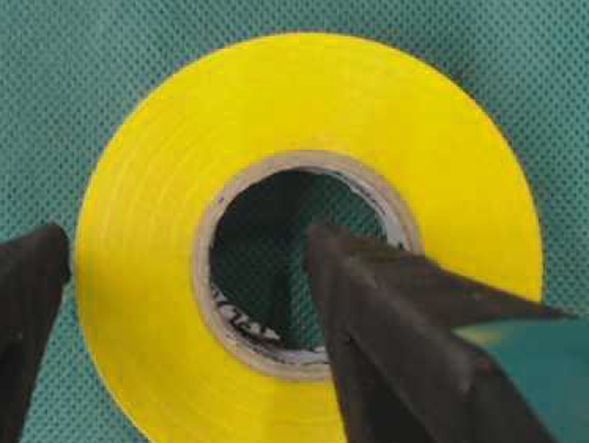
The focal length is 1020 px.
Input: Okay, the point at [277, 399] versus the point at [490, 297]: which one's closer to the camera? Reply in plain English.
Output: The point at [490, 297], by the look of it.
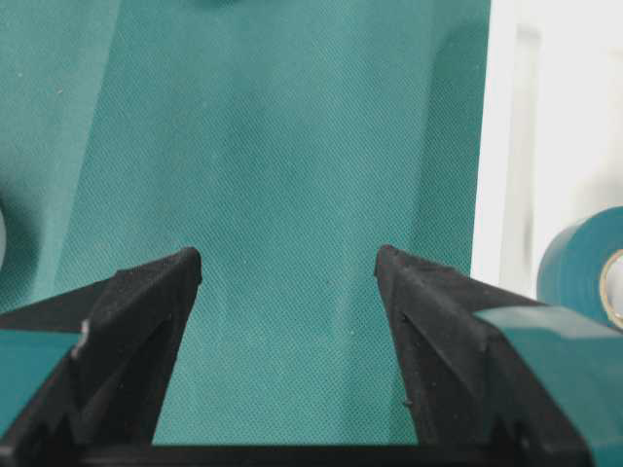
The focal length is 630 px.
Input: Okay, the point at [295, 264] versus the point at [124, 305]: which one's closer to the camera? Reply in plain English.
Output: The point at [124, 305], by the look of it.
